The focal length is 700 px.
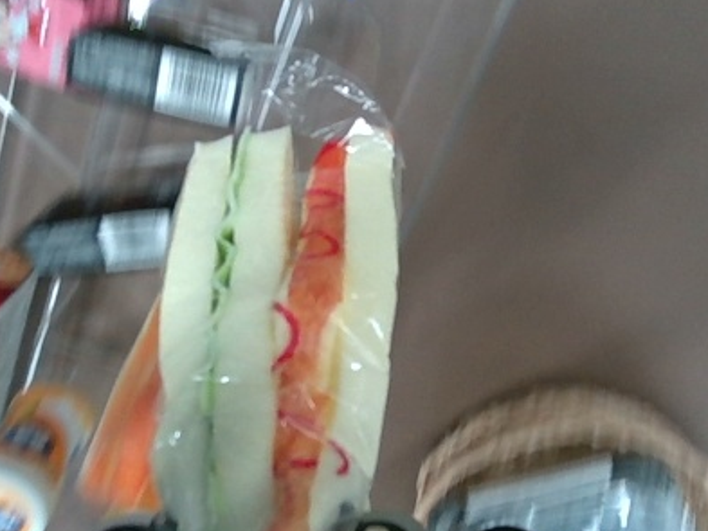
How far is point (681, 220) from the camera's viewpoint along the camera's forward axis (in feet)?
1.462

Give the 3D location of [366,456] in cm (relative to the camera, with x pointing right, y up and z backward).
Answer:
(0.2, -3.5, -13.1)

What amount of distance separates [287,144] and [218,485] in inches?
3.32

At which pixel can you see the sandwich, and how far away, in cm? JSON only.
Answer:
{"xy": [281, 366], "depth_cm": 13.5}

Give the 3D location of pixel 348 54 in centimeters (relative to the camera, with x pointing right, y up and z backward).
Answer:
(-0.3, 12.6, -40.9)

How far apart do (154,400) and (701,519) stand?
40.5cm

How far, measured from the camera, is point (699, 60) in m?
0.404

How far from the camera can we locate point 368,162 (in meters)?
0.171

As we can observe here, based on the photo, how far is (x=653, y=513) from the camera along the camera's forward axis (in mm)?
447

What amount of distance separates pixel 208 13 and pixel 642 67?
256 mm

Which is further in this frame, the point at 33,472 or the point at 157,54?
the point at 33,472

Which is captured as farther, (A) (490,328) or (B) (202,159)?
(A) (490,328)

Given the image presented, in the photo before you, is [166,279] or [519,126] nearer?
[166,279]

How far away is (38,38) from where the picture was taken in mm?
348

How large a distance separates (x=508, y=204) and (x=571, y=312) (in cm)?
9.0

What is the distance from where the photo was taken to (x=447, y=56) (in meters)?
0.408

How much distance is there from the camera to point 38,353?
0.482 m

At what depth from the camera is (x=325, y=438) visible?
12.9 centimetres
